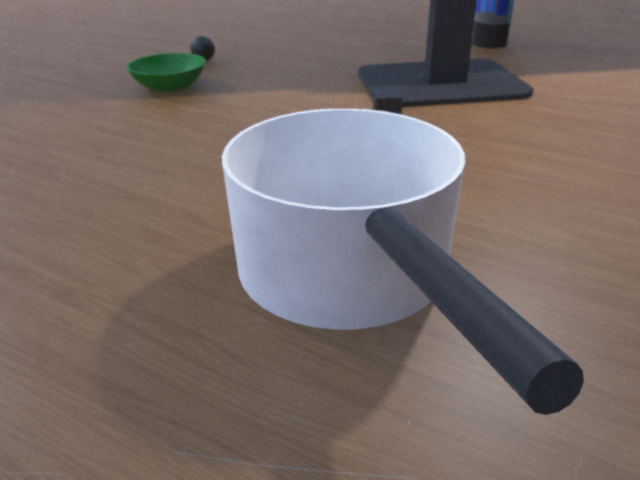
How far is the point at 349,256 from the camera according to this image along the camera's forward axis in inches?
14.00

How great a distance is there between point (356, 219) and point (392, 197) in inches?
6.65

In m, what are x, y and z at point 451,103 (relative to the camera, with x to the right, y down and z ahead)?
(0.174, -0.180, 0.758)

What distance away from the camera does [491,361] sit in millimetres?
213

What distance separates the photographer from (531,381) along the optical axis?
189 mm

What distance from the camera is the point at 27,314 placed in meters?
0.408

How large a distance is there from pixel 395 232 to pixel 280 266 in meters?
0.097

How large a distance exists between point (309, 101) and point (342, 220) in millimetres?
471

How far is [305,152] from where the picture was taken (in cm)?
49.0

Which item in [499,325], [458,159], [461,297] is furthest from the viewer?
[458,159]

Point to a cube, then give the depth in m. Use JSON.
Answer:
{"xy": [388, 101], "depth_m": 0.691}

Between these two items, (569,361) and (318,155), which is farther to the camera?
(318,155)

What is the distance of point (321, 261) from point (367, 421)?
0.326 ft

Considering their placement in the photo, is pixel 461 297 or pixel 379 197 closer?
pixel 461 297

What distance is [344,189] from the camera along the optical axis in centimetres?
51.4

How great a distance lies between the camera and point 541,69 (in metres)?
0.884

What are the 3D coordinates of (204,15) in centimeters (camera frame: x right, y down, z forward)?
(-25.2, -49.0, 125.3)

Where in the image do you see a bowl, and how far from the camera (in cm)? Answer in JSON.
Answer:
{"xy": [164, 67], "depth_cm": 86.5}

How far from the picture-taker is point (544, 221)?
50.5 centimetres
